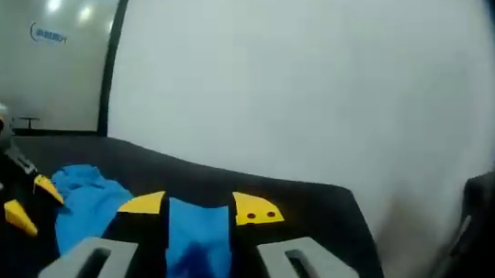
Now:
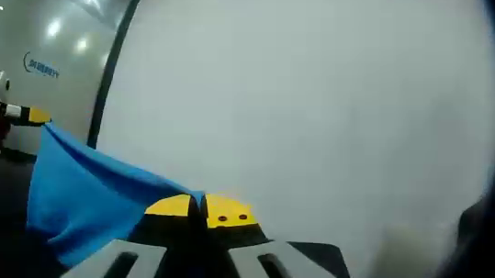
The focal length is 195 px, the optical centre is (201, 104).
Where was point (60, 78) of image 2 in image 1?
[67, 42]
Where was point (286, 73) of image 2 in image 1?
[291, 19]
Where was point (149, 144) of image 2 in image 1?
[160, 94]
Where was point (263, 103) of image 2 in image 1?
[269, 46]
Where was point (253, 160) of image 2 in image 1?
[263, 101]
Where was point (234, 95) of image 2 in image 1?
[241, 40]
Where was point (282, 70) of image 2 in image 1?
[287, 15]
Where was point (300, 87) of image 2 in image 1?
[305, 31]
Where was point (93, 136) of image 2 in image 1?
[105, 93]
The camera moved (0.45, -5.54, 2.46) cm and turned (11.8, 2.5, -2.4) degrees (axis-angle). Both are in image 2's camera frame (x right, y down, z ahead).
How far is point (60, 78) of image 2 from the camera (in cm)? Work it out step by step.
In image 1: (67, 42)
Lens distortion: too large to triangulate
Estimated depth ≈ 88.8 cm
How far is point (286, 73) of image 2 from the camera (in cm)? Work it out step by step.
In image 1: (291, 19)
Lens distortion: too large to triangulate
Estimated depth ≈ 63.6 cm
